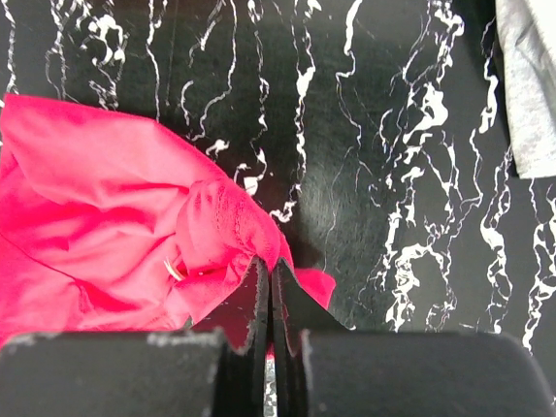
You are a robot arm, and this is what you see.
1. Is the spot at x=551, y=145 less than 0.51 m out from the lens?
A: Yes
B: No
A
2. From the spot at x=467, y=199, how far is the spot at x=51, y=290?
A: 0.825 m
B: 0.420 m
B
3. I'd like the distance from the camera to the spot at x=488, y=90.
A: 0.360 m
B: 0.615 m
A
